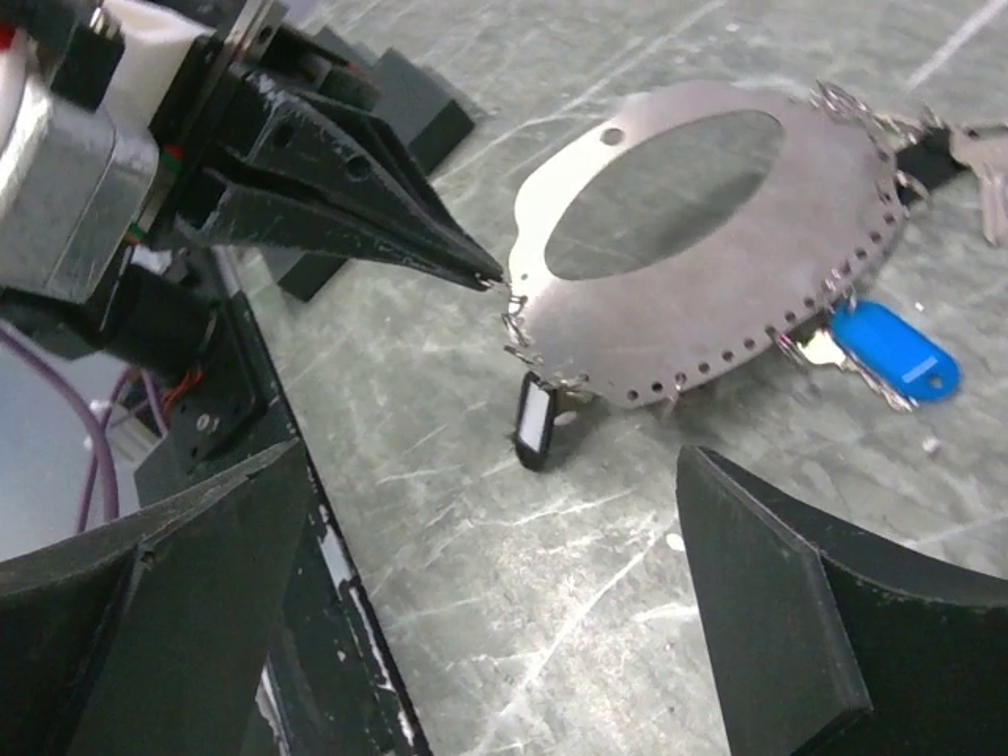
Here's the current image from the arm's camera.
Prompt: Someone sharing the camera's viewpoint is told to glance toward the plain silver key at (991, 148). With 12 o'clock straight ahead, should they glance nearer 9 o'clock or 3 o'clock?
Response: 3 o'clock.

Prompt: Would shoving the blue-tagged key at (881, 339) leftward bring it closer to the middle of the picture?
Response: Yes.

Prompt: Does hugging the left side of the frame give more or less clearance from the blue-tagged key at (881, 339) than hugging the right side?
Response: More.

